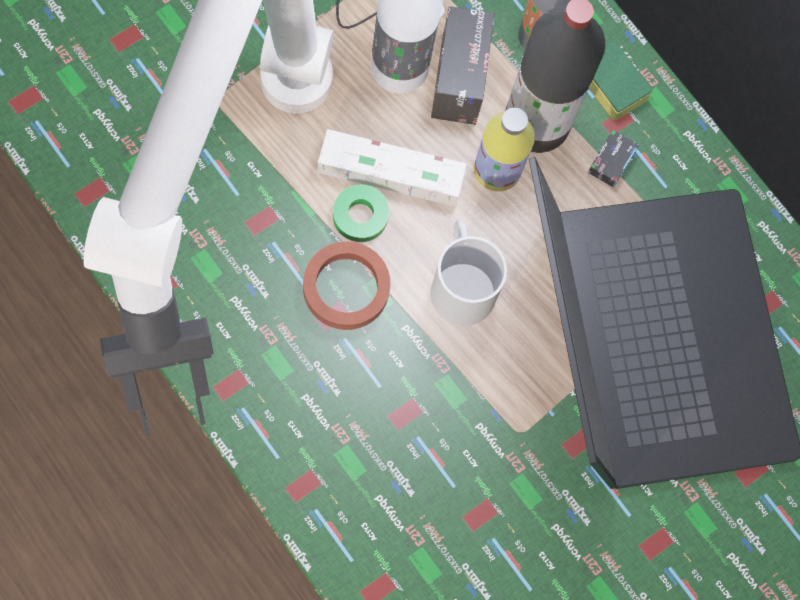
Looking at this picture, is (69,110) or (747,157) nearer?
(69,110)

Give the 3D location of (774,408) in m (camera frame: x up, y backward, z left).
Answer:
(-0.133, -1.992, -0.459)

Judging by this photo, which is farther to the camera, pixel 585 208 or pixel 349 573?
pixel 585 208

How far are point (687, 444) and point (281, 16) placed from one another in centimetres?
71.4

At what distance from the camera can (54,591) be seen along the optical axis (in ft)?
8.213

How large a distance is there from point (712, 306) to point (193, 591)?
971mm

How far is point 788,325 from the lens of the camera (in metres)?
2.040

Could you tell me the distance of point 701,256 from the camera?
6.703ft

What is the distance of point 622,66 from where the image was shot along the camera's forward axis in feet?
6.859

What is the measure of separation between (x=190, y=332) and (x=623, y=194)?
681 millimetres

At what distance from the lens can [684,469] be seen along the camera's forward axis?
1.962m

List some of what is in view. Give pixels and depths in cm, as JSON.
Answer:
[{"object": "bottle", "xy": [504, 150], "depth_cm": 194.7}]

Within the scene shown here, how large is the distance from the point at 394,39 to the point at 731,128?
31.60 inches

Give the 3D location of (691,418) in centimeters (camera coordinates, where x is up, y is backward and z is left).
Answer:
(-14.4, -198.0, -35.5)

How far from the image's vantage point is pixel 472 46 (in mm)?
2029

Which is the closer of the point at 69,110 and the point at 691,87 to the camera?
the point at 69,110

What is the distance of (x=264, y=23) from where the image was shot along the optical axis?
2109mm

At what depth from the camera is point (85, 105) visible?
2059mm
